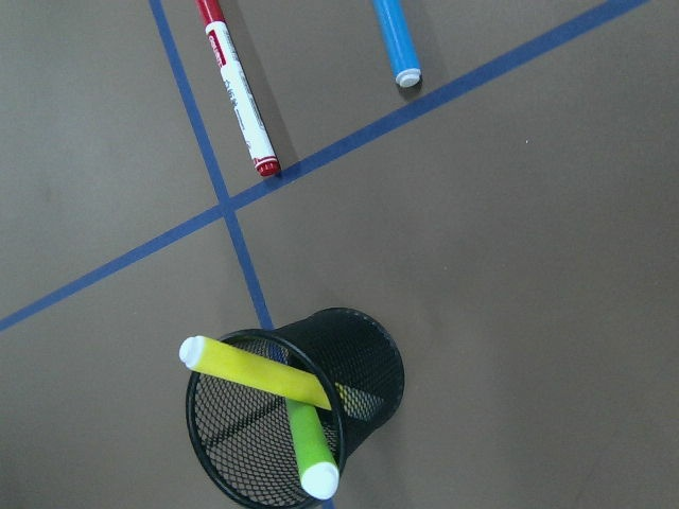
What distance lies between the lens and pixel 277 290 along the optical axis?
1.111 feet

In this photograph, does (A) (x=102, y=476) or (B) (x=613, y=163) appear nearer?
(B) (x=613, y=163)

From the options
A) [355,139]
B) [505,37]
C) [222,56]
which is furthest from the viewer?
[222,56]

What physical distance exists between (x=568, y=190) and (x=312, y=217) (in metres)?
0.15

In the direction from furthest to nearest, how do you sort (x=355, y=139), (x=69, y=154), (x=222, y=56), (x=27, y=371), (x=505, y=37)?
1. (x=27, y=371)
2. (x=69, y=154)
3. (x=222, y=56)
4. (x=355, y=139)
5. (x=505, y=37)

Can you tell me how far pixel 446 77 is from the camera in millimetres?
284

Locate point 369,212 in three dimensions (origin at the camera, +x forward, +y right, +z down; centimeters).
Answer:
(30.7, 1.9, -2.5)

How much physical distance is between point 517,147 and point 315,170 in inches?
4.93

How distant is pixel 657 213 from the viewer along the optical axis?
0.797 ft

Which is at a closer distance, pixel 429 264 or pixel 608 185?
pixel 608 185

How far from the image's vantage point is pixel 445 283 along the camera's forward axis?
28.9cm

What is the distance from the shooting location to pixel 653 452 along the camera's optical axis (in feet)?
0.81

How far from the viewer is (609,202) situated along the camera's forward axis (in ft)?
0.82

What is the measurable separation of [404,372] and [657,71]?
210 millimetres

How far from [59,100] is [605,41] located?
1.373 ft

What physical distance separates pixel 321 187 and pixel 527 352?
160 millimetres

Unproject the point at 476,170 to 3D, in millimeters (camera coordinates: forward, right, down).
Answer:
(279, 78, -47)

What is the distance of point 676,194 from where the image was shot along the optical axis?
0.24 meters

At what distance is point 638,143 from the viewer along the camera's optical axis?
24.5 centimetres

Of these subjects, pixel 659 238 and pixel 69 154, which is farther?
pixel 69 154

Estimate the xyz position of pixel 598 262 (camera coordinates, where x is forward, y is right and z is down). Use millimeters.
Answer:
(255, 135, 5)

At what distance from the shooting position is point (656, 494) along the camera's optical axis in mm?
248

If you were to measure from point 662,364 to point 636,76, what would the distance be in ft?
0.47
